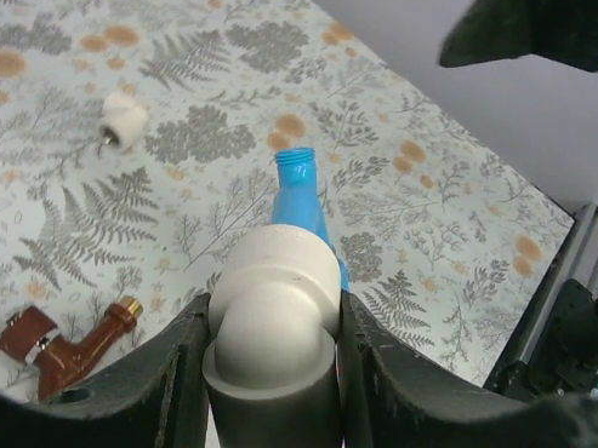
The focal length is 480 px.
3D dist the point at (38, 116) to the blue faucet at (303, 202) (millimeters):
398
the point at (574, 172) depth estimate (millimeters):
762
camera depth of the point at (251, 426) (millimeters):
108
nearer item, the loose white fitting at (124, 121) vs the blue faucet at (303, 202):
blue faucet
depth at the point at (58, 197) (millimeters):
432
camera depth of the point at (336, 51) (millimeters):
756
